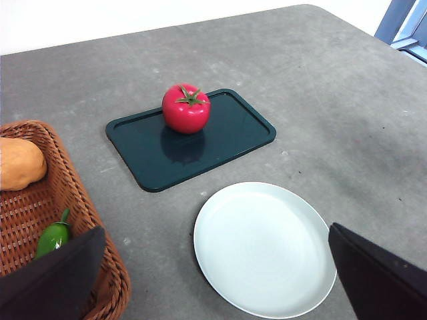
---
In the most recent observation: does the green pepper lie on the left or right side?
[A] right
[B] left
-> B
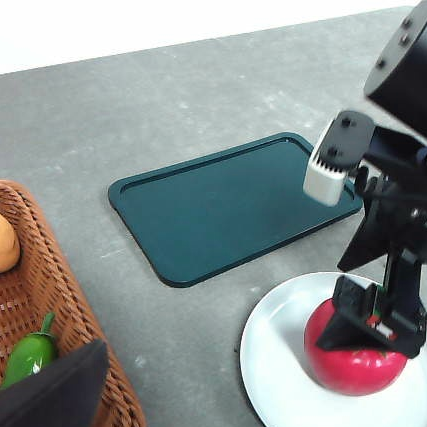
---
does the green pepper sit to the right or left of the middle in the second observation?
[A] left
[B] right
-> A
